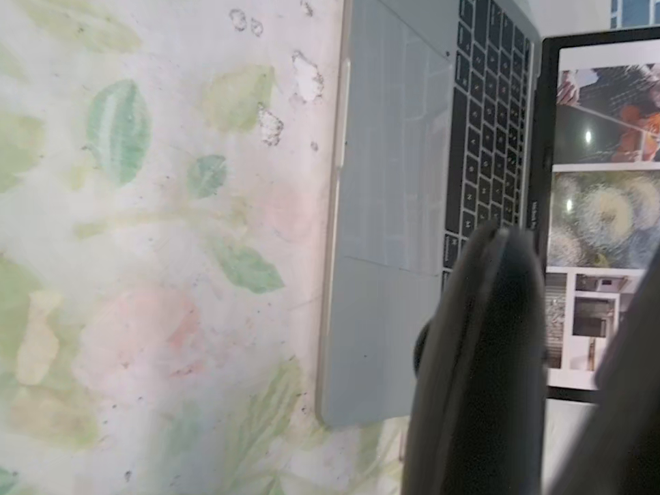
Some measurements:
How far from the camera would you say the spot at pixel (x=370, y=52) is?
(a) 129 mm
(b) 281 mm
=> (b) 281 mm
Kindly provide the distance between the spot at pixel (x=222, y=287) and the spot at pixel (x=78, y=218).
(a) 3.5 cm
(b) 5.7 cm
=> (b) 5.7 cm
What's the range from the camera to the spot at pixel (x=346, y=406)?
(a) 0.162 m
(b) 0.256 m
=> (b) 0.256 m
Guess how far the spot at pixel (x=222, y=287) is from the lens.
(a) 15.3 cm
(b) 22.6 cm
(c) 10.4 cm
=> (b) 22.6 cm
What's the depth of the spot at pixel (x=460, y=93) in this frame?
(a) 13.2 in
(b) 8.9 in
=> (a) 13.2 in
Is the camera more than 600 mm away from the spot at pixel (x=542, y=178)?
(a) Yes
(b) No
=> (b) No
